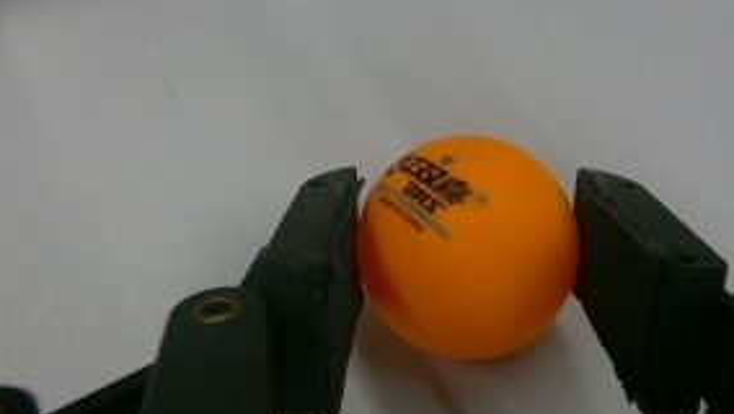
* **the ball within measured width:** 31 millimeters.
